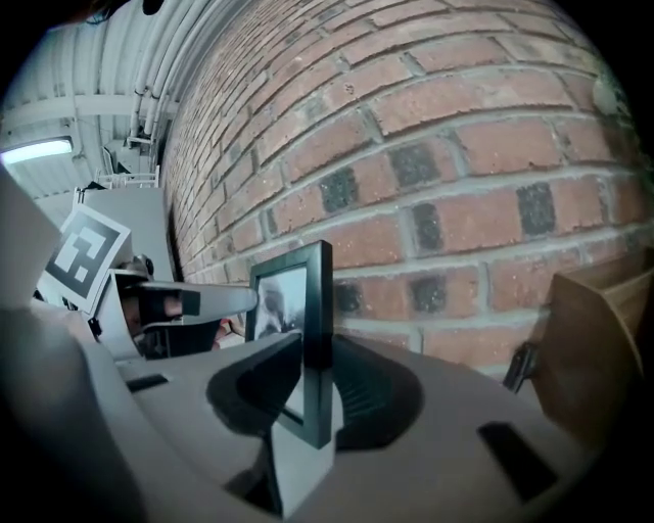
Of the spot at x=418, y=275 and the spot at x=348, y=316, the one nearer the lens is the spot at x=418, y=275.
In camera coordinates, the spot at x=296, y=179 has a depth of 7 in.
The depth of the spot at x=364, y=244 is 6 in.
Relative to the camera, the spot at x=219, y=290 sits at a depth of 5 in.
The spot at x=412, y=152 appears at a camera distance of 4 in.
